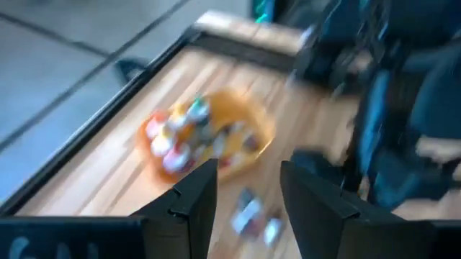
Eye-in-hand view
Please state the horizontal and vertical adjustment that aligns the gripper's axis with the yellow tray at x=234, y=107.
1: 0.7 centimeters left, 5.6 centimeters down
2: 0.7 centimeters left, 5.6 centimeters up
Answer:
1
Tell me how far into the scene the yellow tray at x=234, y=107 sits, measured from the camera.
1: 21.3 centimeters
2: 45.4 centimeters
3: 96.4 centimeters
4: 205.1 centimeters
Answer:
2
